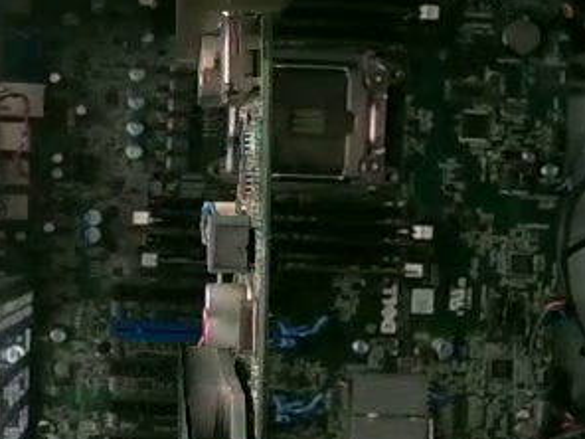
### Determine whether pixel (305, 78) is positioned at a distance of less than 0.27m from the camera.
No

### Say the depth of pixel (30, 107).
0.379m

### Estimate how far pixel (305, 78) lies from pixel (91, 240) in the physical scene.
0.143m

